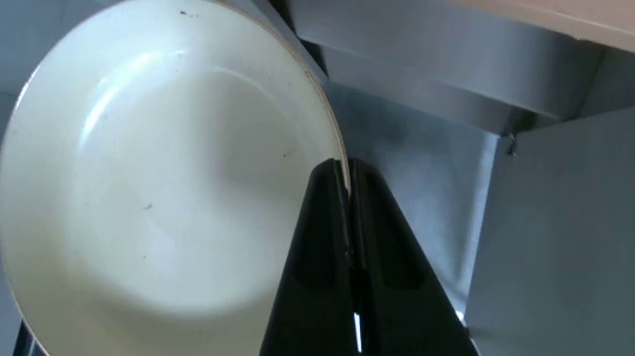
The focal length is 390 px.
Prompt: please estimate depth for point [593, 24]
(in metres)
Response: Close to 0.180 m.

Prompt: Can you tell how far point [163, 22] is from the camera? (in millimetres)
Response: 154 mm, roughly.

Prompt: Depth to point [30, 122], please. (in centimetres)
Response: That's 16.5 cm.

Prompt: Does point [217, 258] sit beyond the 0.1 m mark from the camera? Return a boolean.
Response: True

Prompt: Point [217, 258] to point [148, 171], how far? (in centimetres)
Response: My estimate is 5.3 cm.

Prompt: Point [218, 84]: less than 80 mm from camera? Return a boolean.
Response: False

